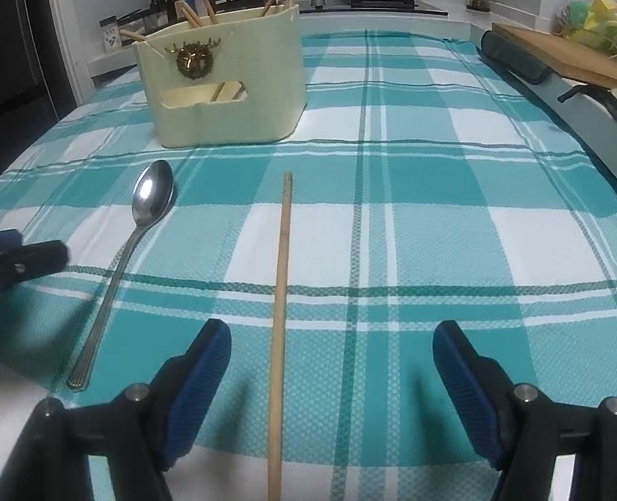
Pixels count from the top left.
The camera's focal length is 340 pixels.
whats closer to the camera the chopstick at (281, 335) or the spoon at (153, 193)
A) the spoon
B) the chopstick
B

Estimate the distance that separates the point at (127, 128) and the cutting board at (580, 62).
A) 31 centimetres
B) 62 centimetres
B

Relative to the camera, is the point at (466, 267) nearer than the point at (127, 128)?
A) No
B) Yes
B

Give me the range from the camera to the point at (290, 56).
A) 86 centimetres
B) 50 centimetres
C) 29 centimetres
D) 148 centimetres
C

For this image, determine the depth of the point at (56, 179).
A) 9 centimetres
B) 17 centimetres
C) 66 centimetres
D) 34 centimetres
D

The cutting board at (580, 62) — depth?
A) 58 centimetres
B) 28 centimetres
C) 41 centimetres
B

